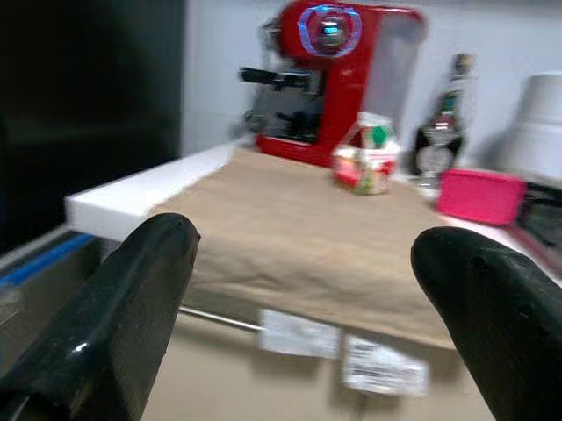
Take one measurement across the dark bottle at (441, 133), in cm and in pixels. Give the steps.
Real span ≈ 20.2 cm
Endpoints: (423, 173), (468, 77)
Span in pixels = √((468 - 423)² + (173 - 77)²) = 106 px
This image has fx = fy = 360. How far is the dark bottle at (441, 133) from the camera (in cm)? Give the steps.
Depth = focal length × real span / span in pixels = 360 × 20.2 / 106 = 68.6 cm
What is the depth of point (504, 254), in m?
0.072
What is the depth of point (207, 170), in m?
0.532
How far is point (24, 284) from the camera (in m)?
0.366
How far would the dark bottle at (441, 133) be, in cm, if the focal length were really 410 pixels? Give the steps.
Depth = focal length × real span / span in pixels = 410 × 20.2 / 106 = 78.1 cm
